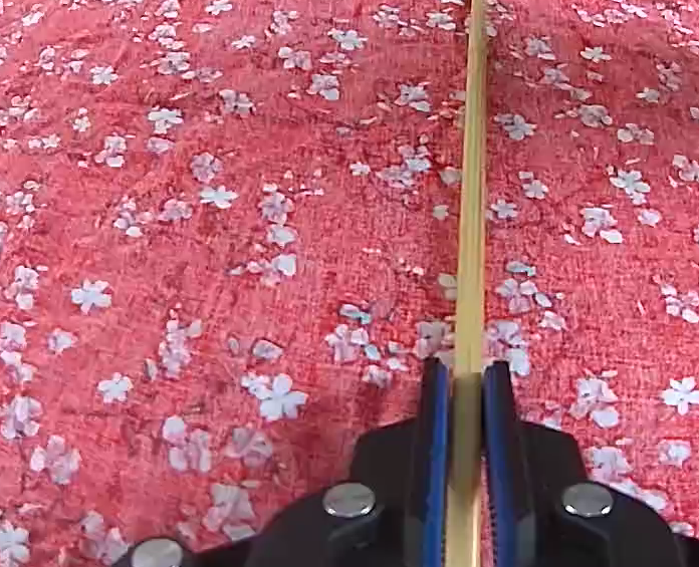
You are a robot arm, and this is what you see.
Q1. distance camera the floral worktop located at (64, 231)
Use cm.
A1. 16.3 centimeters

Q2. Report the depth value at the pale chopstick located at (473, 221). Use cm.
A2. 14.7 centimeters

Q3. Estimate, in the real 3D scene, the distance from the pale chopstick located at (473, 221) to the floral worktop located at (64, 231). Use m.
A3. 0.113 meters

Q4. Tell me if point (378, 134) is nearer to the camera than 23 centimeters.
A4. Yes

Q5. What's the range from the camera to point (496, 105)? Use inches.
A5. 7.4 inches

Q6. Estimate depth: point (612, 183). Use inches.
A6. 6.6 inches

